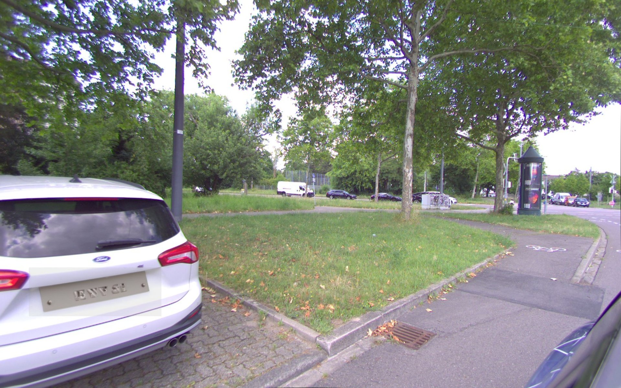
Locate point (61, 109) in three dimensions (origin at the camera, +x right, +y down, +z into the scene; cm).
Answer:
(-934, -296, 1224)

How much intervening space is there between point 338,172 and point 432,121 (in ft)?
145

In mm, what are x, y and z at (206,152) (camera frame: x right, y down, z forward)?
(-7317, -2700, 23548)

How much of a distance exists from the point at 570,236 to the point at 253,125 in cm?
2275

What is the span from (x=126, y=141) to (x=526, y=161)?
97.0 ft

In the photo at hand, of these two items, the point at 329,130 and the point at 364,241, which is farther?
the point at 329,130

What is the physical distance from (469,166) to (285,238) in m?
56.2

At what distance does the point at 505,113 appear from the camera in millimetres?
20282

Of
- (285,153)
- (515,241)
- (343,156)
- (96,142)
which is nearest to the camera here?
(515,241)

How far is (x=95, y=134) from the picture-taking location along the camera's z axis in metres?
16.4

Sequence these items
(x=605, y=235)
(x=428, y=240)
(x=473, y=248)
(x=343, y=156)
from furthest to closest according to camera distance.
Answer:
(x=343, y=156)
(x=605, y=235)
(x=428, y=240)
(x=473, y=248)

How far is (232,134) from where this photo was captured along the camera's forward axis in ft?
93.4

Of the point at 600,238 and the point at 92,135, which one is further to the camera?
the point at 92,135

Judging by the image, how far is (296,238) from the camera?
7862mm

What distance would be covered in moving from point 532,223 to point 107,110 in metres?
17.5

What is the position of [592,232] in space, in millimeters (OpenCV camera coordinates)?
(10116, 1439, 11360)

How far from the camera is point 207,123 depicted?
1040 inches

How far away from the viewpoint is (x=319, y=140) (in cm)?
4316

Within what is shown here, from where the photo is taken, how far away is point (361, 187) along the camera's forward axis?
2600 inches

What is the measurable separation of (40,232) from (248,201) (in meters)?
17.0

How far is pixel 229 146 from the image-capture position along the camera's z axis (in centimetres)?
2401

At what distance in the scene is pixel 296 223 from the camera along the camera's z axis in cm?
1126
